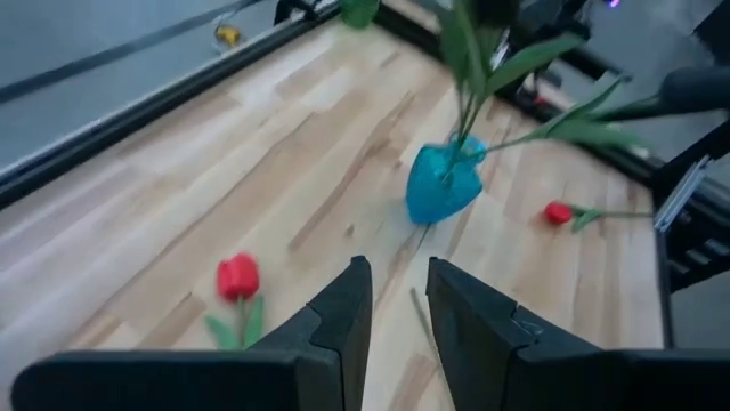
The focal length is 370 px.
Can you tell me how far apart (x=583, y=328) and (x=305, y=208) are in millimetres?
395

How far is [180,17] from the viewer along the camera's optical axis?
194.5cm

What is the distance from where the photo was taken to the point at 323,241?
0.43 meters

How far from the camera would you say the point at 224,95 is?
518 mm

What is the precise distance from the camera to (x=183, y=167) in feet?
1.42

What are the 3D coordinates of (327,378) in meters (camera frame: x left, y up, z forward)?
(0.005, -0.022, 0.048)

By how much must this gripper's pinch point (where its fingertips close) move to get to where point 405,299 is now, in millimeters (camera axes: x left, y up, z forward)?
(-33, -85, 315)

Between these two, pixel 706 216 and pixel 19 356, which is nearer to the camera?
pixel 19 356

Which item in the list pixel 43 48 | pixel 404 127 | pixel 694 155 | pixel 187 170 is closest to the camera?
pixel 187 170

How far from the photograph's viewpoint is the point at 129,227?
1.219 feet

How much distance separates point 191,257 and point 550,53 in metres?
0.37

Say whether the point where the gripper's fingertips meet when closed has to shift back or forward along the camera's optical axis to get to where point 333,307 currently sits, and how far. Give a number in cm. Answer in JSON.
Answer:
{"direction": "back", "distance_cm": 3.6}

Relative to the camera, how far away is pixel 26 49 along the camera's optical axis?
151.8 cm

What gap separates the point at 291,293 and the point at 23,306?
224mm

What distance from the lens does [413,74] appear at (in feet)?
2.32

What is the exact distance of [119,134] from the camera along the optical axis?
423mm

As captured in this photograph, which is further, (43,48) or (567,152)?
(43,48)

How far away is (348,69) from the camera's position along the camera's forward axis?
649mm

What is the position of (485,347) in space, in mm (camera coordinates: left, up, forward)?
(-21, -25, 67)

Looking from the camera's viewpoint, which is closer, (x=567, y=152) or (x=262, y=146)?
(x=262, y=146)

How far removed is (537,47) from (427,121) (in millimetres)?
349

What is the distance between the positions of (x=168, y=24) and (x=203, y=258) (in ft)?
6.56

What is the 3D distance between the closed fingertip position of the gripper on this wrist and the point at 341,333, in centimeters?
4.9

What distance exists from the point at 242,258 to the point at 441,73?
22.21 inches

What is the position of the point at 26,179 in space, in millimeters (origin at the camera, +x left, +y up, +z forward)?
(333, 29, 356)

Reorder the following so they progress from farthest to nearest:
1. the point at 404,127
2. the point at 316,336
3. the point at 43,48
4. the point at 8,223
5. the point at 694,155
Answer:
the point at 43,48, the point at 694,155, the point at 404,127, the point at 8,223, the point at 316,336

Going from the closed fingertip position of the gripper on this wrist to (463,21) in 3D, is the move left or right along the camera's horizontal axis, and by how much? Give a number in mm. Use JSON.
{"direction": "right", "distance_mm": 69}
